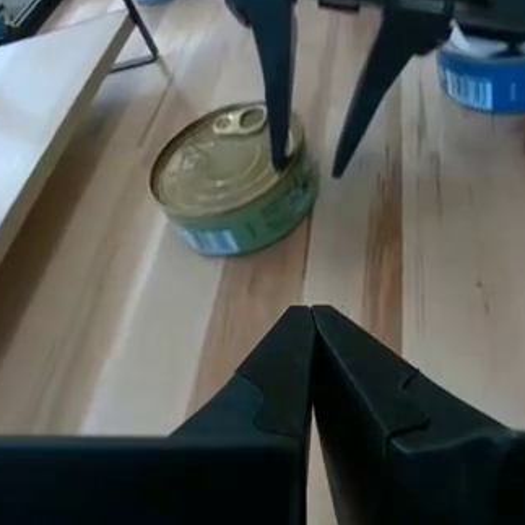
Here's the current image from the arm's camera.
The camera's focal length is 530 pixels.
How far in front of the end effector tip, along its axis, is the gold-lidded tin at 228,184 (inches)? 6.0
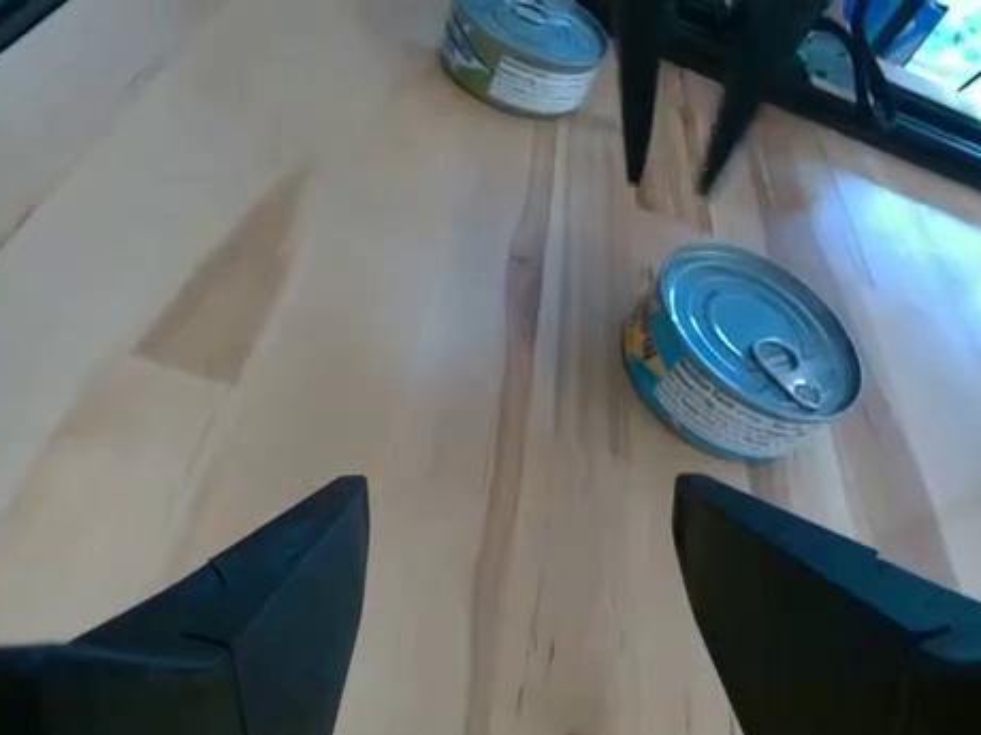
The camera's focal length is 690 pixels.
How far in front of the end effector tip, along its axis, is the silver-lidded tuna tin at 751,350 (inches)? 5.5
